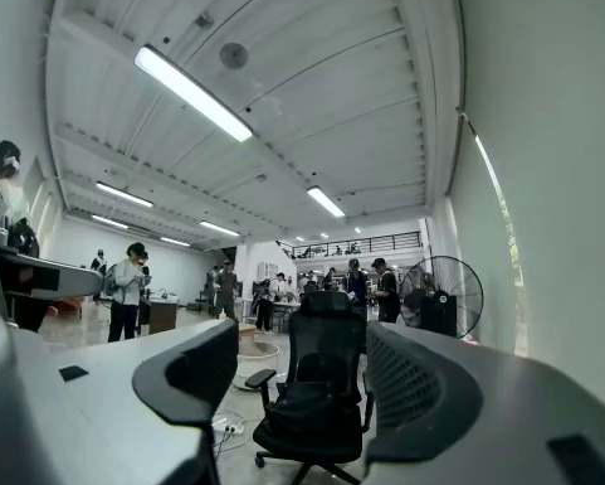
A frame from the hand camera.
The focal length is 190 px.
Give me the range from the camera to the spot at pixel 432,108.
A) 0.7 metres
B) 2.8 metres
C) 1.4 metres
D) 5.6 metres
C
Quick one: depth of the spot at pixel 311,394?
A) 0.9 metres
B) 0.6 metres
A
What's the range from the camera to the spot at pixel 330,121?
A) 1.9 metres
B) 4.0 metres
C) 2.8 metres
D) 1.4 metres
A
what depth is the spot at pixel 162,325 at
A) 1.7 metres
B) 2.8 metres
B
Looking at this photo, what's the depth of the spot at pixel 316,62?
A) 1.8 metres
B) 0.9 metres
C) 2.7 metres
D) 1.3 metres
D
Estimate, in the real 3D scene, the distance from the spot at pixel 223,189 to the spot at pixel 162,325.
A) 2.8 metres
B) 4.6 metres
A
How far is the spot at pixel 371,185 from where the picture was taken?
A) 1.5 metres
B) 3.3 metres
B
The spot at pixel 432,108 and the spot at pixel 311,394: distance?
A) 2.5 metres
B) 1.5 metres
A
